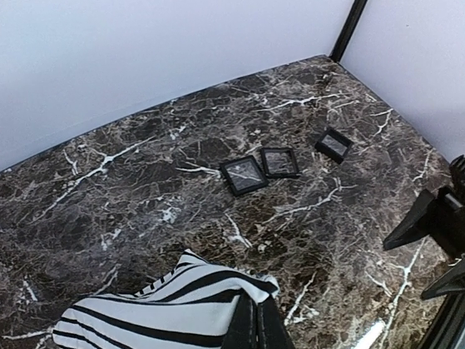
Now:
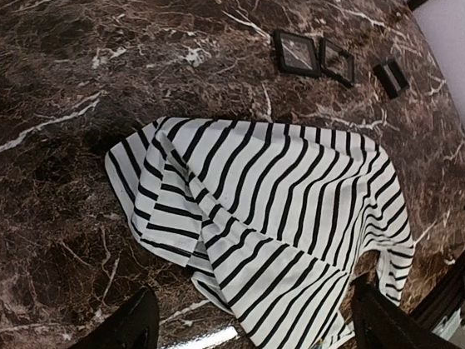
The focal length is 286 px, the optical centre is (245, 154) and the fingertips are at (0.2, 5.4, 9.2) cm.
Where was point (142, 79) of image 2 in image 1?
[140, 247]
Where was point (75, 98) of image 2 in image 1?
[101, 275]
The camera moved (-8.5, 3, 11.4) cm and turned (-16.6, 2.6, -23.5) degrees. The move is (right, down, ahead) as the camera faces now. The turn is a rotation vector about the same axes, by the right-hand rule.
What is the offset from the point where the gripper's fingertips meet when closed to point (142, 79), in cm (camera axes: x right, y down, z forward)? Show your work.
In image 1: (140, 247)
Lens distortion: too large to triangulate
Estimated depth ≈ 29.5 cm
Right of the camera ≈ -11.3 cm
Down from the camera ≈ -8.2 cm
From the fingertips = (right, down, depth) − fingertips = (-11.3, -8.2, 29.5) − (0.2, 5.4, 9.2) = (-11.5, -13.6, 20.3) cm
Is that point where the fingertips would close? no
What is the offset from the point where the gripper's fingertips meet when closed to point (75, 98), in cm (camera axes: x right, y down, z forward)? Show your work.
In image 1: (101, 275)
Lens distortion: too large to triangulate
Estimated depth ≈ 25.8 cm
Right of the camera ≈ -17.7 cm
Down from the camera ≈ -5.8 cm
From the fingertips = (right, down, depth) − fingertips = (-17.7, -5.8, 25.8) − (0.2, 5.4, 9.2) = (-17.9, -11.2, 16.6) cm
Is that point where the fingertips would close? no
